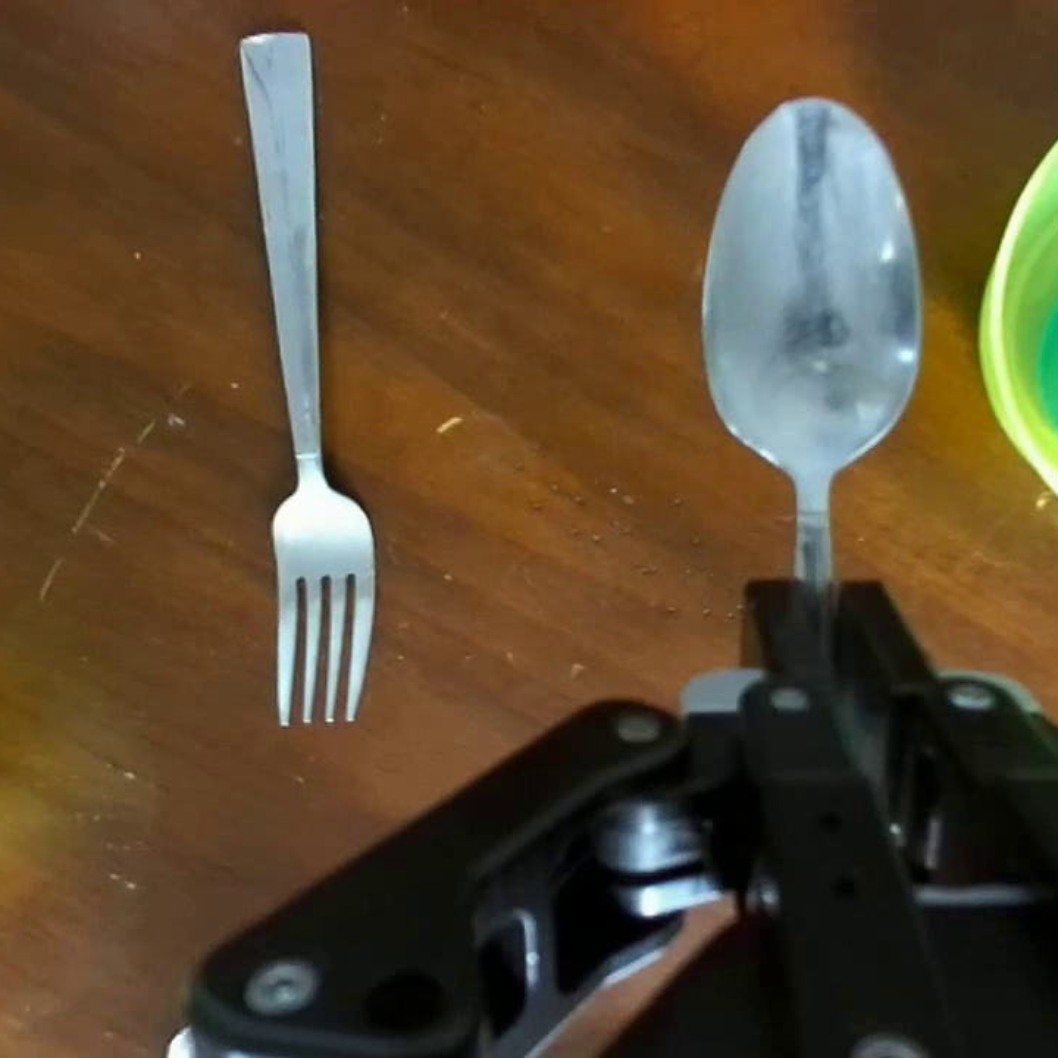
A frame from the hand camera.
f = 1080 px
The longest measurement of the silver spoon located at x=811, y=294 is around 7.6 cm.
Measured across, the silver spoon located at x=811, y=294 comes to 3.4 cm.
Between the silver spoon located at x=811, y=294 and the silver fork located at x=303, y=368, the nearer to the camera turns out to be the silver spoon.
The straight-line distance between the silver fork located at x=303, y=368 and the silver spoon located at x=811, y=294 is 17.3 cm.
